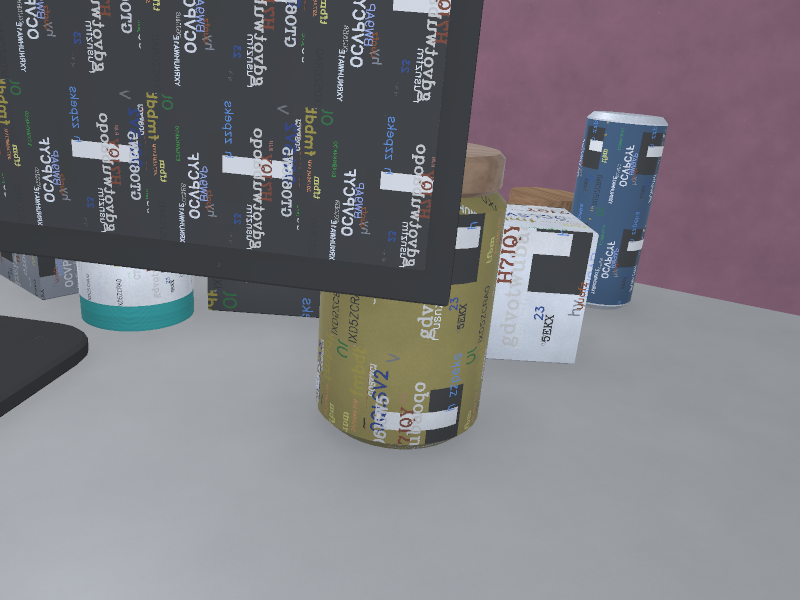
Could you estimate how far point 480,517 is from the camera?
0.232 m

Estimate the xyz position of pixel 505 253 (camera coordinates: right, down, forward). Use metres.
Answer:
(0.056, -0.025, 0.343)

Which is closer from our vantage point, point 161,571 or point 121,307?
point 161,571

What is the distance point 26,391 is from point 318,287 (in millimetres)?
154

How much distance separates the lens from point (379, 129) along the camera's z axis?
7.79 inches

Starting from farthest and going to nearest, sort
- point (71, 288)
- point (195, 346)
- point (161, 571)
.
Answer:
point (71, 288) → point (195, 346) → point (161, 571)

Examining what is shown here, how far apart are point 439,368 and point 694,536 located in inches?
4.32

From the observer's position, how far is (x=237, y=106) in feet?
0.661

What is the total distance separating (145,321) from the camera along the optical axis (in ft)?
1.182

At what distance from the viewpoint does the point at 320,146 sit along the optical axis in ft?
0.662

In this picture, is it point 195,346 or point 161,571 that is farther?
point 195,346

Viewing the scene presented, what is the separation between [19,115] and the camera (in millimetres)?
212

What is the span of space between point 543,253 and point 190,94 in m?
0.204

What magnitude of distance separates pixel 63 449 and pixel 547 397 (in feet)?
0.718

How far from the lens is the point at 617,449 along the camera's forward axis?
0.284 m

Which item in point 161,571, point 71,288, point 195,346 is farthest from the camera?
point 71,288

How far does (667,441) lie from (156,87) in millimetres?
255

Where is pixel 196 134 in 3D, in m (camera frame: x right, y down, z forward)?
(-0.065, -0.053, 0.206)

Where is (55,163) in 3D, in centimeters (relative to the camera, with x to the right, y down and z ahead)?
(-11.5, -4.6, 21.6)

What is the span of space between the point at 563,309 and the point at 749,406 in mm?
106

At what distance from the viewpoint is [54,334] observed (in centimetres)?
32.4

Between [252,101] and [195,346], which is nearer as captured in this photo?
[252,101]

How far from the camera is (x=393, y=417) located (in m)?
0.258
